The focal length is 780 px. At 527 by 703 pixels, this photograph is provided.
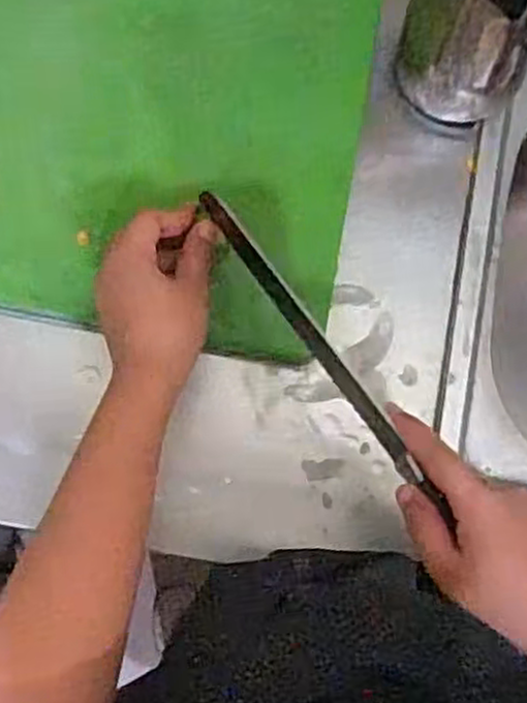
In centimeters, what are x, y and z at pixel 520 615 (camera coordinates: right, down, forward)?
(12.2, 12.5, 35.9)

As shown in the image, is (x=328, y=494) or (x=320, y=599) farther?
(x=328, y=494)

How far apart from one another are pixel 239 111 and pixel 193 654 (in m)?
0.34

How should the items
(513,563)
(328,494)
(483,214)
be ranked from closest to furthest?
(513,563), (328,494), (483,214)

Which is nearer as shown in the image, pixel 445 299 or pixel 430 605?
pixel 430 605

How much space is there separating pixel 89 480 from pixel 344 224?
0.25 metres

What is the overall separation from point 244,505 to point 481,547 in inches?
6.52

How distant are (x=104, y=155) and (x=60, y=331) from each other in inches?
4.45

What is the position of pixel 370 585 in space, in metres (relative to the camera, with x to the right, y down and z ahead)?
(0.054, 0.118, 0.383)

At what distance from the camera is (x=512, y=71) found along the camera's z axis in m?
0.53

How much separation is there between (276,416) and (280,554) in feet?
0.42

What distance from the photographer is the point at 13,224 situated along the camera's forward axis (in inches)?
19.86

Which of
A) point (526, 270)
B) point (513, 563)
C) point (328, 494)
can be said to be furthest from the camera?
point (526, 270)

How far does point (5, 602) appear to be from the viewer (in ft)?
1.15

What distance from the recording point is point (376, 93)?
1.883 feet

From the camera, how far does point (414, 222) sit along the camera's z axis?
552mm

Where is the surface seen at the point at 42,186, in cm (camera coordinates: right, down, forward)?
(-13.9, -10.1, 50.7)

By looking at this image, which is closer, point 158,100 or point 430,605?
point 430,605

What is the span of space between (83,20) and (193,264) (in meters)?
0.17

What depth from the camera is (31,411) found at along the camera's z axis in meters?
0.49

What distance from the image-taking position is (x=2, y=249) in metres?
0.50

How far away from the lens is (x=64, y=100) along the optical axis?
50.7 centimetres

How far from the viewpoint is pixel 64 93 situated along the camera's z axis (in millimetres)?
507
